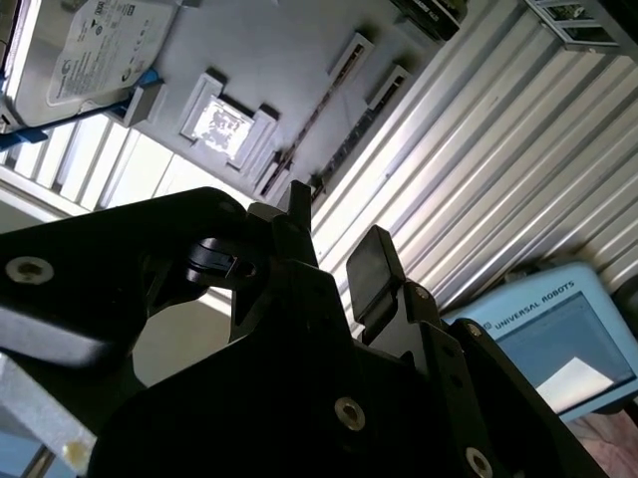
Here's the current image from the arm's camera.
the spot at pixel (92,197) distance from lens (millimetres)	355
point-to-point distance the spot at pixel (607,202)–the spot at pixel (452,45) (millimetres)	206
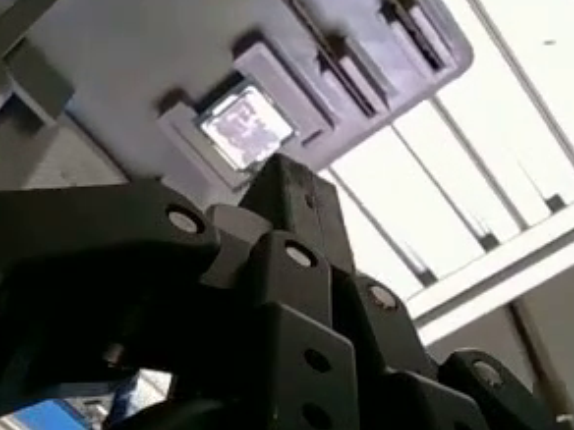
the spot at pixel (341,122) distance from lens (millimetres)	376
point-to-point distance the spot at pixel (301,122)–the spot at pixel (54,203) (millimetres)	277
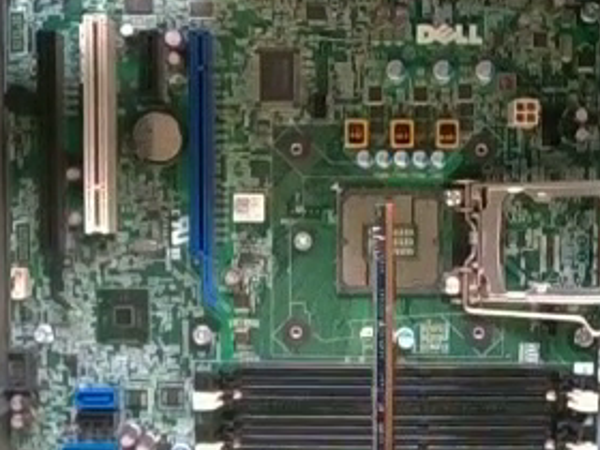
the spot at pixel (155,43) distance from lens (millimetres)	343
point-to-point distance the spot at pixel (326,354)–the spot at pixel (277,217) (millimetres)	60
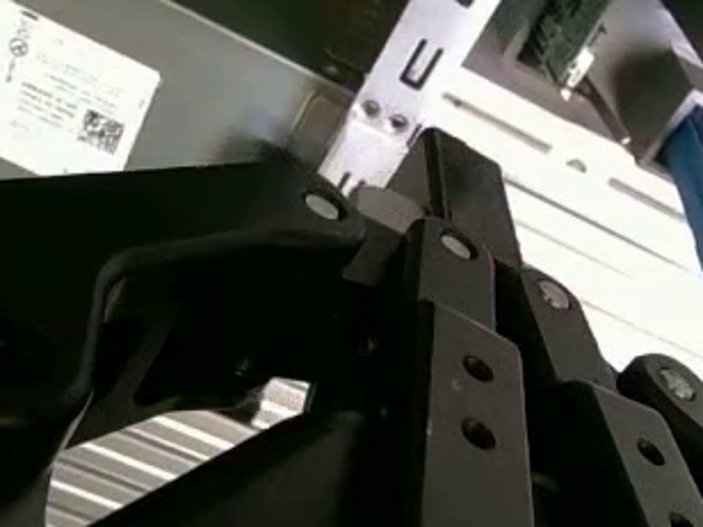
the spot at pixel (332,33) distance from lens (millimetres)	241
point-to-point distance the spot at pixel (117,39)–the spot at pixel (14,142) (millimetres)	42
